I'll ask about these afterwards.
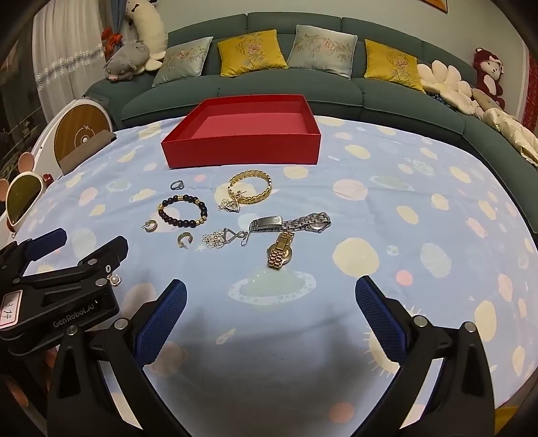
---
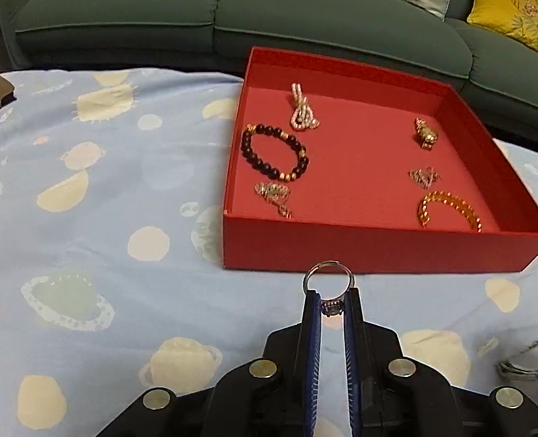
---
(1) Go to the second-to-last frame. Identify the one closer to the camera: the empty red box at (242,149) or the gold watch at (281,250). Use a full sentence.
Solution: Between the empty red box at (242,149) and the gold watch at (281,250), the one more in the foreground is the gold watch.
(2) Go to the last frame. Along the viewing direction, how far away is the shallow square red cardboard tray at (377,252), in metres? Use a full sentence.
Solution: Looking through the camera, the shallow square red cardboard tray at (377,252) is about 0.199 metres away.
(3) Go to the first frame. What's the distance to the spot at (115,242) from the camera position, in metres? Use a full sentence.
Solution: From the lens, the spot at (115,242) is about 0.120 metres away.
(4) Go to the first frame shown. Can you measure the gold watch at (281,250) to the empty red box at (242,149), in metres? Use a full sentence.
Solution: In the real scene, the gold watch at (281,250) and the empty red box at (242,149) are separated by 0.166 metres, point to point.
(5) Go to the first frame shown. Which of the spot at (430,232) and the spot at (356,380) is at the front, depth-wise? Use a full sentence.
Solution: Of the spot at (430,232) and the spot at (356,380), nearest the camera position is the spot at (356,380).
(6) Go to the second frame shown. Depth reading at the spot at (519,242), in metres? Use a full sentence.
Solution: As far as I can tell, the spot at (519,242) is 0.196 metres from the camera.
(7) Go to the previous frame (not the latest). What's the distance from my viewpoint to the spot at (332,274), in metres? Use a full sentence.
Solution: The z-distance from the camera to the spot at (332,274) is 0.176 metres.
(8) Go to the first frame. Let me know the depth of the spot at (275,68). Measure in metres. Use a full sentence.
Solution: Seen from the camera, the spot at (275,68) lies at a depth of 1.027 metres.
